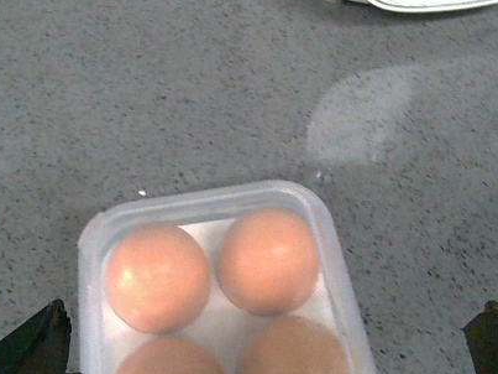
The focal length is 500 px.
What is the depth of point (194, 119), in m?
0.29
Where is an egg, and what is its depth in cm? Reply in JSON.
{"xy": [158, 276], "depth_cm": 17.9}
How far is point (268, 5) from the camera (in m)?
0.34
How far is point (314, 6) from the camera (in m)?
0.34
